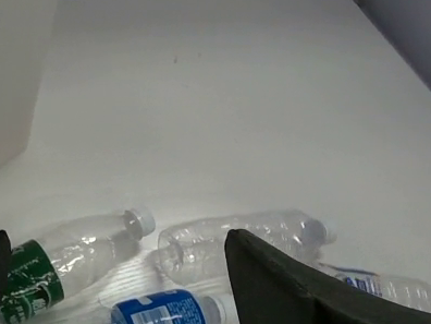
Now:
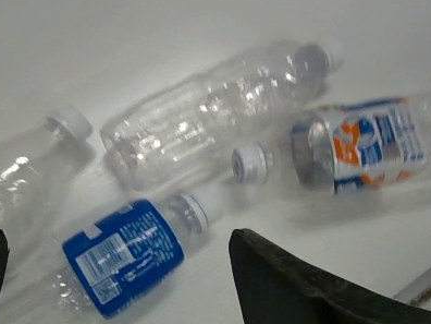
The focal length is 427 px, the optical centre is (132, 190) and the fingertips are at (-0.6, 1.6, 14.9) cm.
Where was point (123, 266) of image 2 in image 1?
out of view
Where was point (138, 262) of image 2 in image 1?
out of view
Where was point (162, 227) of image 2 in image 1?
[198, 312]
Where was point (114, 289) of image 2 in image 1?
out of view
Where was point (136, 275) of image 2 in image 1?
out of view
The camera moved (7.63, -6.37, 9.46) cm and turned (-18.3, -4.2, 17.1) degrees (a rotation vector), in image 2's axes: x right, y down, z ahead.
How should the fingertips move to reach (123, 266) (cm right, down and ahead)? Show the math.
In image 1: out of view, so can't triangulate
Depth ≈ 27.7 cm
Right of the camera = (x − centre x) × depth / focal length = (123 − 132) × 27.7 / 427 = -0.6 cm
Down from the camera = (y − centre y) × depth / focal length = (266 − 190) × 27.7 / 427 = 4.9 cm
From the fingertips = (right, down, depth) − fingertips = (-0.6, 4.9, 27.7) − (-0.6, 1.6, 14.9) = (0.0, 3.3, 12.8) cm
Would closing now pinch that exact spot? no
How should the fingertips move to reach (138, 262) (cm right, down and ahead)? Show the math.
In image 1: out of view, so can't triangulate
Depth ≈ 27.9 cm
Right of the camera = (x − centre x) × depth / focal length = (138 − 132) × 27.9 / 427 = 0.4 cm
Down from the camera = (y − centre y) × depth / focal length = (262 − 190) × 27.9 / 427 = 4.7 cm
From the fingertips = (right, down, depth) − fingertips = (0.4, 4.7, 27.9) − (-0.6, 1.6, 14.9) = (1.0, 3.1, 13.0) cm
Would closing now pinch that exact spot? no
